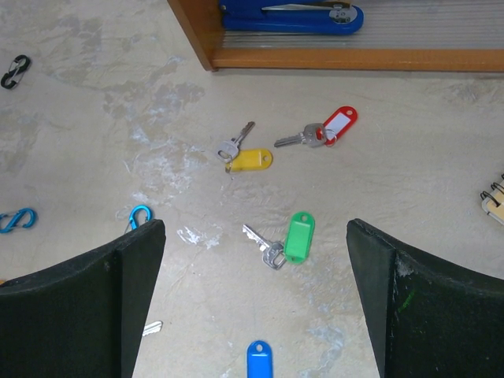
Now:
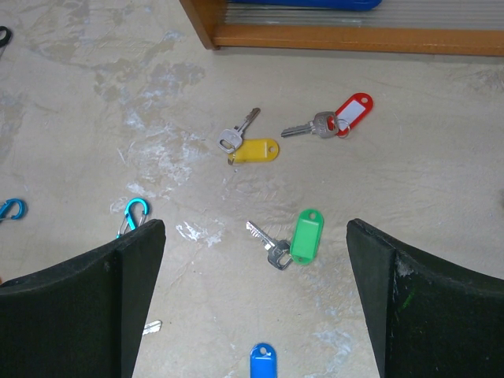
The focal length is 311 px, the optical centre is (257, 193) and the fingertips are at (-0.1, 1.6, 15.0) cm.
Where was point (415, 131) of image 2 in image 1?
[396, 139]
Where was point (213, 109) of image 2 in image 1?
[212, 123]
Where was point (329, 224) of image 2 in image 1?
[320, 225]
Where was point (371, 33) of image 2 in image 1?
[353, 53]
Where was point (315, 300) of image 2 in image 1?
[308, 297]
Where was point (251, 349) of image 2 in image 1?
[248, 346]
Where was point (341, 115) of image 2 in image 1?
[328, 126]
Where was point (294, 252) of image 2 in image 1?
[288, 252]
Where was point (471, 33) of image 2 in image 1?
[441, 52]
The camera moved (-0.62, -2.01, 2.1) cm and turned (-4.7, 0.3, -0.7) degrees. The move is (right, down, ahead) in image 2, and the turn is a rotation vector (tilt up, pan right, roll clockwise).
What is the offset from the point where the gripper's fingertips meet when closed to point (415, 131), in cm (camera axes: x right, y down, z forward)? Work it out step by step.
In image 1: (396, 139)
Lens distortion: small
Without the rotation = (396, 139) rotated by (4.7, -0.3, 0.7) degrees = (397, 114)
Disparity in x = 397 − 415 = -18 px
Pixels from centre = 397 − 257 = 140 px
Depth = (focal length × move right − pixels from centre × move ahead) / disparity = (311 × (-0.62) − 140 × 2.1) / (-18) = (-192.82 − 294) / (-18) = -486.82 / (-18) = 27.0 cm
Right of the camera ≈ 13.9 cm
Down from the camera ≈ -5.5 cm
From the fingertips = (right, down, depth) − fingertips = (13.9, -5.5, 27.0) − (-0.1, 1.6, 15.0) = (14.0, -7.1, 12.0) cm
Would closing now pinch that exact spot? no
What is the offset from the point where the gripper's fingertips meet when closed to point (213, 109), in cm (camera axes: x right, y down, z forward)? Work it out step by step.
In image 1: (212, 123)
Lens distortion: small
Without the rotation = (212, 123) rotated by (4.7, -0.3, 0.7) degrees = (210, 95)
Disparity in y = 95 − 109 = -14 px
Pixels from centre = 95 − 193 = -98 px
Depth = (focal length × move down − pixels from centre × move ahead) / disparity = (311 × (-2.01) − (-98) × 2.1) / (-14) = (-625.11 − (-205.8)) / (-14) = -419.31 / (-14) = 30.0 cm
Right of the camera = (x − centre x) × depth / focal length = (213 − 257) × 30.0 / 311 = -4.2 cm
Down from the camera = (y − centre y) × depth / focal length = (109 − 193) × 30.0 / 311 = -8.1 cm
From the fingertips = (right, down, depth) − fingertips = (-4.2, -8.1, 30.0) − (-0.1, 1.6, 15.0) = (-4.1, -9.7, 15.0) cm
Would closing now pinch that exact spot? no
